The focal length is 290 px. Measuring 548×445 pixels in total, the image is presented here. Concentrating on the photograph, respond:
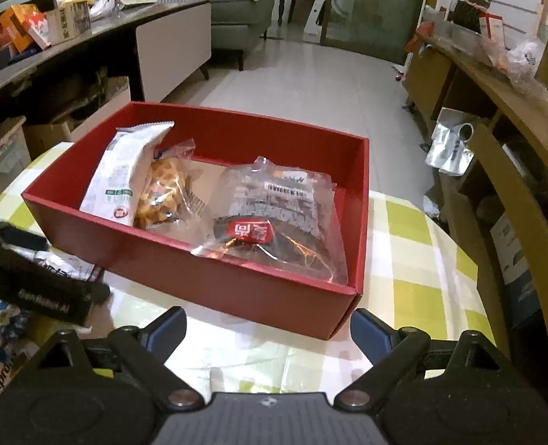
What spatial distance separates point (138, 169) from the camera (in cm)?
24.2

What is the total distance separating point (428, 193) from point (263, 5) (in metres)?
1.22

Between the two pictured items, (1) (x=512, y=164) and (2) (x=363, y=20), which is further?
(2) (x=363, y=20)

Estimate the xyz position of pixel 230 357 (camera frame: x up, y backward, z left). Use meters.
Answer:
(-0.095, -0.189, 0.030)

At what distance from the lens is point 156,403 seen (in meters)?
0.05

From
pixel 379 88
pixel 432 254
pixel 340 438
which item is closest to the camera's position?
pixel 340 438

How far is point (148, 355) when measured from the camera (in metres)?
0.07

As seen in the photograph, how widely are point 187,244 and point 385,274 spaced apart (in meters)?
0.18

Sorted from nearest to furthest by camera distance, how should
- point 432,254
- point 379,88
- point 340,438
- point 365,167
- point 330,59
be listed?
point 340,438 → point 365,167 → point 432,254 → point 379,88 → point 330,59

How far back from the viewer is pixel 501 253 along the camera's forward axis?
0.46 metres

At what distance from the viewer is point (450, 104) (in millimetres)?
798

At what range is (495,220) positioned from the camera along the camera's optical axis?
1.694ft

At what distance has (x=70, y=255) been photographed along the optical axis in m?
0.23

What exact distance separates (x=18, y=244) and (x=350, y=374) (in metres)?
0.30

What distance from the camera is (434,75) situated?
2.757ft

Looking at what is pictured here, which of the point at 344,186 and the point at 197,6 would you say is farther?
the point at 197,6

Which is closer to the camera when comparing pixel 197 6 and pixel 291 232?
pixel 291 232

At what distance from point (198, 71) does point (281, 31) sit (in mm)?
1400

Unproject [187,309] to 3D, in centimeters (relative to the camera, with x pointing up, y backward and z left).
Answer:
(-6.7, -21.0, 6.7)

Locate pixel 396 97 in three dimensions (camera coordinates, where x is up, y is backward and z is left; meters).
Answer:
(0.661, -1.327, -0.632)

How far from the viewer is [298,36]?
2118mm

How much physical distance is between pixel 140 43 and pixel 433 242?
0.80m

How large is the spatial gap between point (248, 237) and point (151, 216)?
0.13 m
